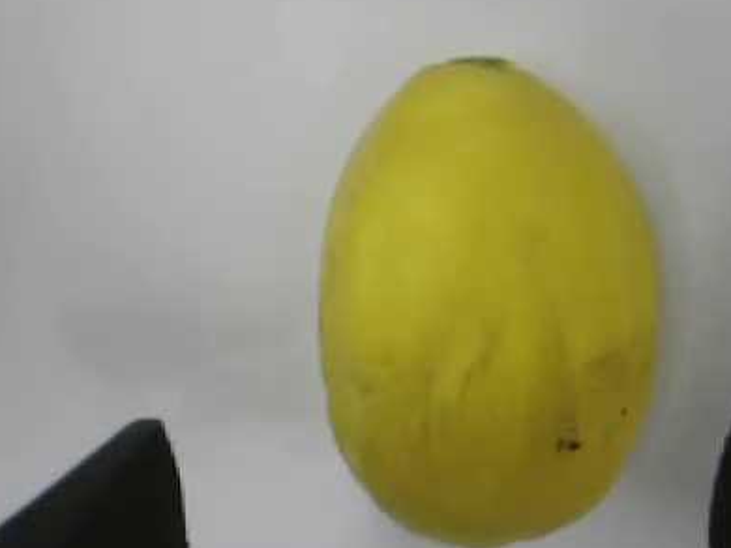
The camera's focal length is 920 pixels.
Give the depth of the lemon seen at 488,304 relative to the camera. Tell me briefly.
About 120mm from the camera.
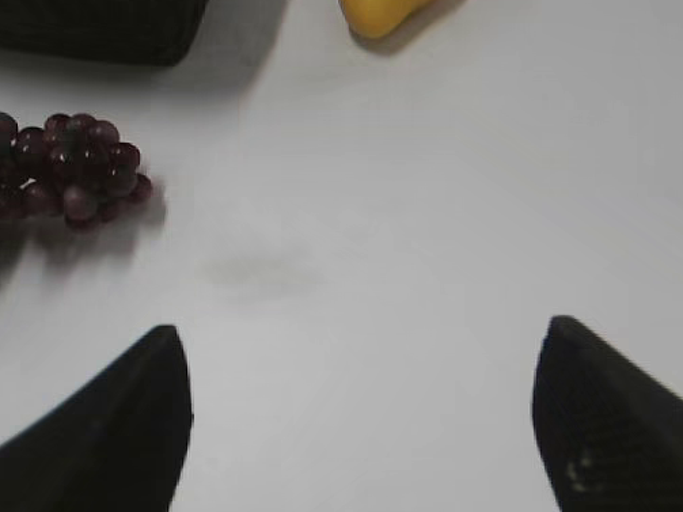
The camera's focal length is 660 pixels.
Give the depth of point 638,357 relative to the camera. Tell me briefly.
About 334mm from the camera.
